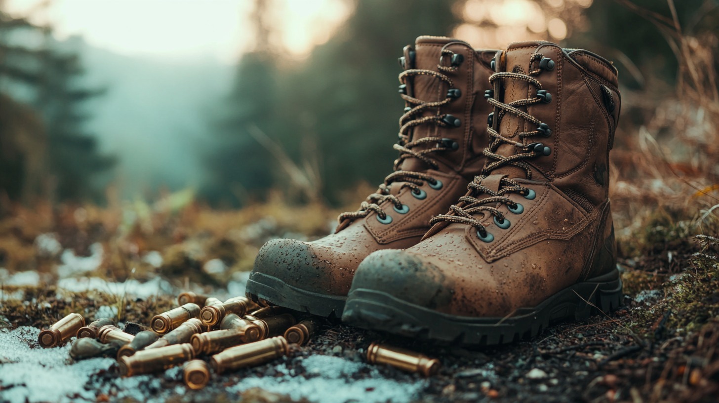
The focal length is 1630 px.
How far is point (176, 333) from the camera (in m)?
1.211
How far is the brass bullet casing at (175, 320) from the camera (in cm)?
125.6
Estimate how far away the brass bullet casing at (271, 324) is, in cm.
123.7
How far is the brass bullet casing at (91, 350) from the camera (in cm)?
119.1
